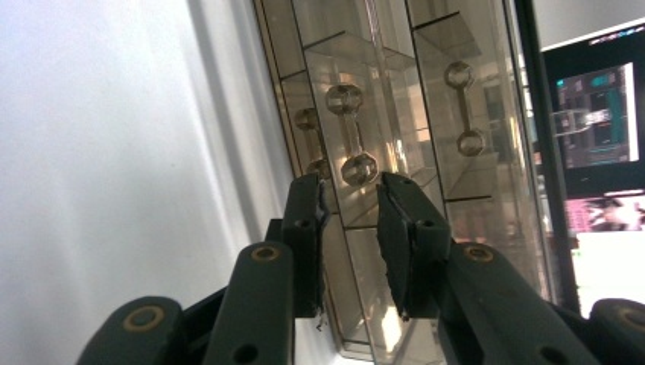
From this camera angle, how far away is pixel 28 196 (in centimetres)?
8.3

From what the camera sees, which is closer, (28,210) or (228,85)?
(28,210)

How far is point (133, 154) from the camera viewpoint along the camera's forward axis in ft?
0.348

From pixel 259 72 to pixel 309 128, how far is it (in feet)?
0.125

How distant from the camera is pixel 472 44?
12.1 cm

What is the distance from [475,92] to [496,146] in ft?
0.072

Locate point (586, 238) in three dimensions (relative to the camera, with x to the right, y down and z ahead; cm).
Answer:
(136.8, 29.0, 169.6)

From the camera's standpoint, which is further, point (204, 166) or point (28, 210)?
point (204, 166)

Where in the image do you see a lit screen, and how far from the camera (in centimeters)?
(597, 114), 155.1 centimeters

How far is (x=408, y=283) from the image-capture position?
0.076 m

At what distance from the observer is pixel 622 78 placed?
1470mm

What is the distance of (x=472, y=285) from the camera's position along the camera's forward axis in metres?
0.062

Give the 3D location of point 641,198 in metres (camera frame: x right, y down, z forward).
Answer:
(1.491, 0.077, 1.536)

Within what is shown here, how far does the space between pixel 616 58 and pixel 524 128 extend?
1.903 meters

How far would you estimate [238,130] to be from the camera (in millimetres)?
145

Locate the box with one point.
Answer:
(396, 114)

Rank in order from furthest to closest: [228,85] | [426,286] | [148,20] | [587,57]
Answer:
[587,57] → [228,85] → [148,20] → [426,286]

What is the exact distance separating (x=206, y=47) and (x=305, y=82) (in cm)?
4.6

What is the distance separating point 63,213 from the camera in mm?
88
